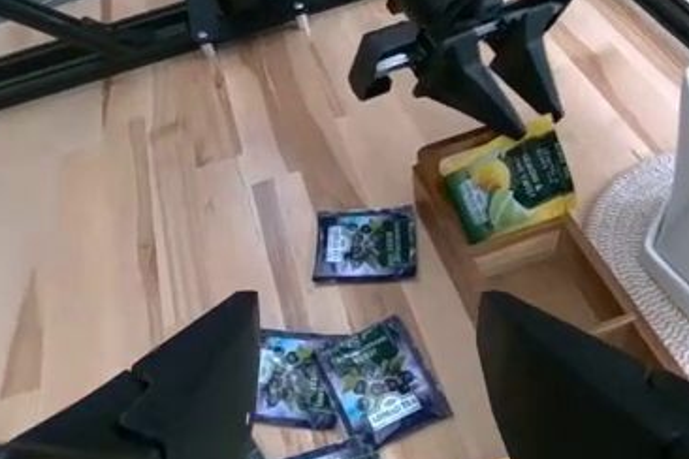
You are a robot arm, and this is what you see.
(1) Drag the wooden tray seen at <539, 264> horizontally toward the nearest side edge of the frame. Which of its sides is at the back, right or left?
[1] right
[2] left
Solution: [2] left
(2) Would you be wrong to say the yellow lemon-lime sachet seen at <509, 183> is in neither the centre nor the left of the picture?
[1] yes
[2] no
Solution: [2] no
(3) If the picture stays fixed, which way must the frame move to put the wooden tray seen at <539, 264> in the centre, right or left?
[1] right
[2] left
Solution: [1] right
